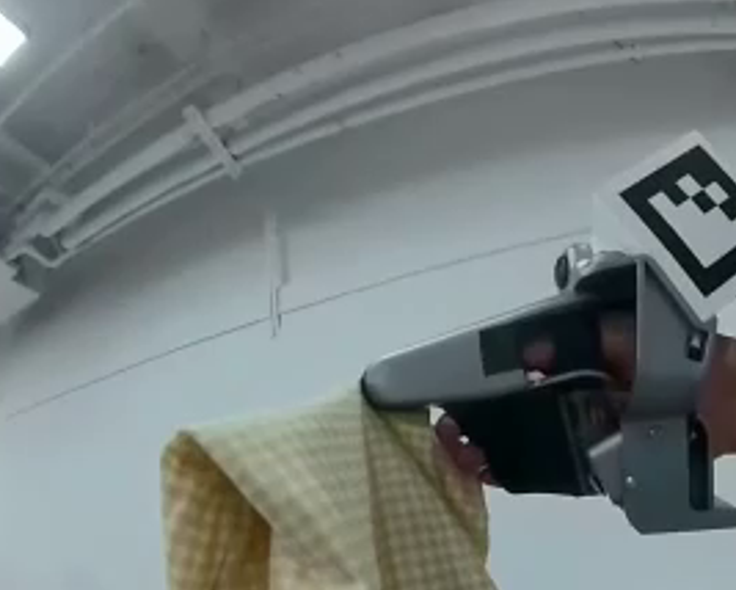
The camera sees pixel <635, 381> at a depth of 0.5 ft.
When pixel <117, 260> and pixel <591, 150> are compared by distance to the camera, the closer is pixel <591, 150>.
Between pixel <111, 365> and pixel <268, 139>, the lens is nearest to pixel <268, 139>.
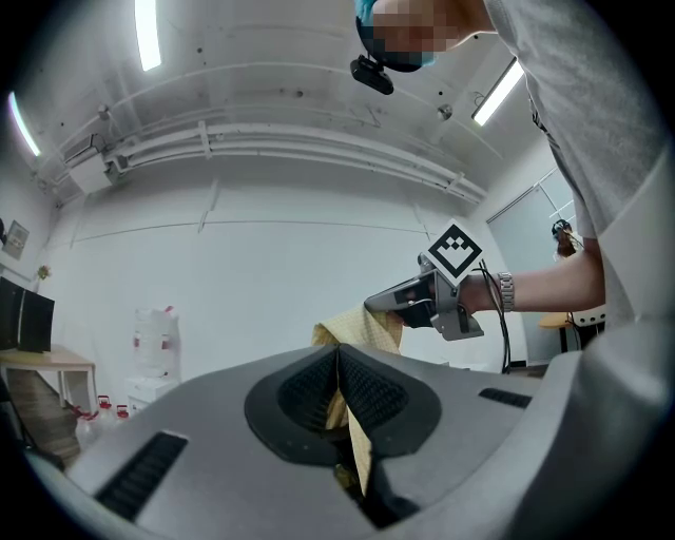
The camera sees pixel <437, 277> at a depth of 0.6 ft.
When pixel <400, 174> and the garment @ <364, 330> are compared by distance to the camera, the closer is the garment @ <364, 330>.
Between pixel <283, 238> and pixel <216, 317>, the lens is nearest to pixel <216, 317>.
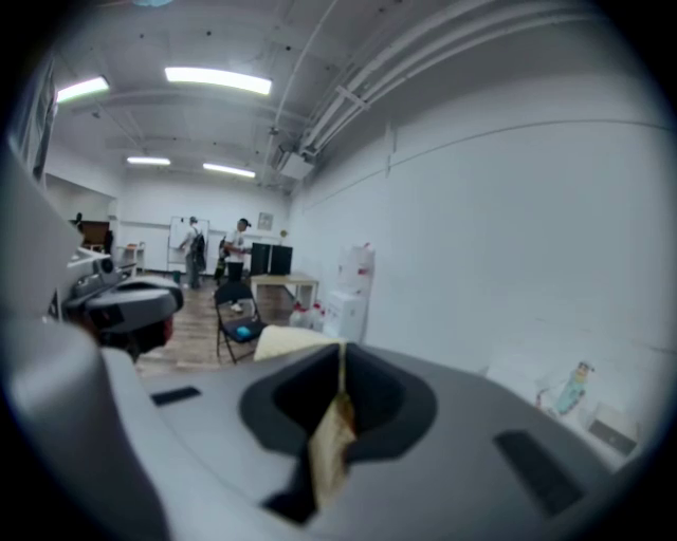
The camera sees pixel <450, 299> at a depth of 2.9 ft.
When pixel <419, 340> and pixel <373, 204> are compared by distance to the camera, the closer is pixel <419, 340>.
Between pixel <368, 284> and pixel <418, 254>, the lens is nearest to pixel <418, 254>.
